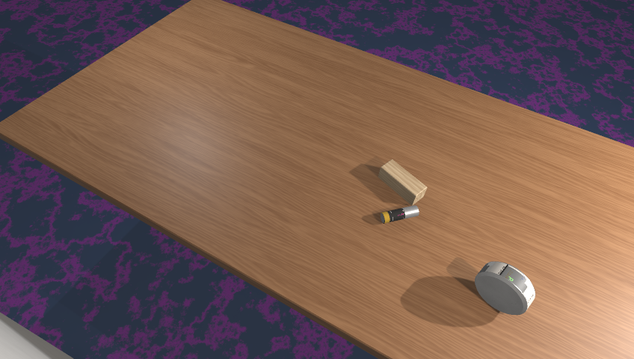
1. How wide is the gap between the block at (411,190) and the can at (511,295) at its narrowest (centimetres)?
17.1 centimetres
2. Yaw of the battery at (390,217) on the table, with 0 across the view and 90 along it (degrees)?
16 deg
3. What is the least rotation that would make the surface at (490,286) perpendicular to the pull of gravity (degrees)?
90 deg
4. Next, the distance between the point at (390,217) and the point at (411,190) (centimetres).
7.0 centimetres
